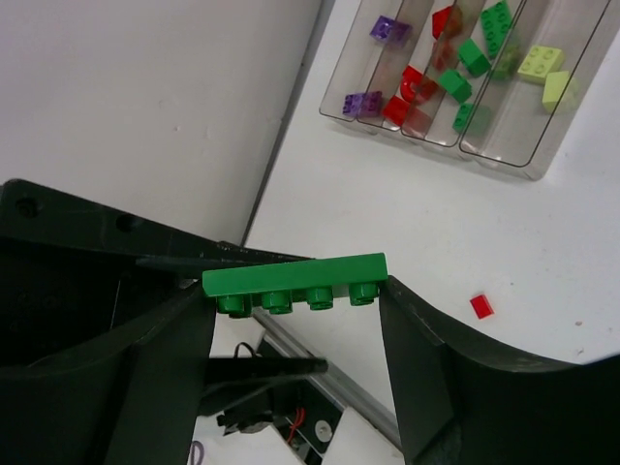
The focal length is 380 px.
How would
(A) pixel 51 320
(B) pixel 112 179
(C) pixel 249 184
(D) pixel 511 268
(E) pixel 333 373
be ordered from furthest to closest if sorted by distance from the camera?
(C) pixel 249 184
(B) pixel 112 179
(E) pixel 333 373
(D) pixel 511 268
(A) pixel 51 320

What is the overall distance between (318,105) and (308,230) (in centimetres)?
22.1

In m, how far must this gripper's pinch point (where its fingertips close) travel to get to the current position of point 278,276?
0.02

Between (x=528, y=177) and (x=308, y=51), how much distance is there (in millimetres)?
472

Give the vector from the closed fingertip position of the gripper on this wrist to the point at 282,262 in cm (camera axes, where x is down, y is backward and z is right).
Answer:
(-0.8, -1.2, -0.7)

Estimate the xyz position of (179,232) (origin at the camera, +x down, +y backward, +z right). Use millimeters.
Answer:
(-1, -155, -54)

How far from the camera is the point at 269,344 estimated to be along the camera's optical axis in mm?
663

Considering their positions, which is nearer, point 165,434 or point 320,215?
point 165,434

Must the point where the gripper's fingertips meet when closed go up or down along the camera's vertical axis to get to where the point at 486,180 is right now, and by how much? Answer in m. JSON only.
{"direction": "up", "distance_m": 0.084}

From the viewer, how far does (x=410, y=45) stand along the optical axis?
1.766ft

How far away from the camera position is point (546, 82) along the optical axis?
0.39 metres

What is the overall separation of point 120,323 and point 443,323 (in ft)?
0.46

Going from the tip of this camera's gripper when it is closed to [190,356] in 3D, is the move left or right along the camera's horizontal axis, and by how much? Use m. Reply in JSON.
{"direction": "left", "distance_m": 0.031}

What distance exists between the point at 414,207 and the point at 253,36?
450mm

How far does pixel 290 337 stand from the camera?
0.64m

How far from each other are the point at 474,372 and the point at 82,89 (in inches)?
25.47

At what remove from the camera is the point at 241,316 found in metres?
0.14

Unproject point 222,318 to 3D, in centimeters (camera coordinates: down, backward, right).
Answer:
(16.6, -76.5, -17.9)

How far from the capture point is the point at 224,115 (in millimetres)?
716

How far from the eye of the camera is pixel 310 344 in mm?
605

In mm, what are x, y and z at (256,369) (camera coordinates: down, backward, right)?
(56, -159, -23)

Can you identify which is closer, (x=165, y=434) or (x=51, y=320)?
(x=165, y=434)

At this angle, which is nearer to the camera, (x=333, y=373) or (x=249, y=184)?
(x=333, y=373)

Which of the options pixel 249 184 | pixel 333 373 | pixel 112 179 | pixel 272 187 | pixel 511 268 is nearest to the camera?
pixel 511 268

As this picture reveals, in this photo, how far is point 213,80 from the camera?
678 millimetres

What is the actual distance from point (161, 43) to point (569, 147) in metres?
0.58

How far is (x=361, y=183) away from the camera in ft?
1.90
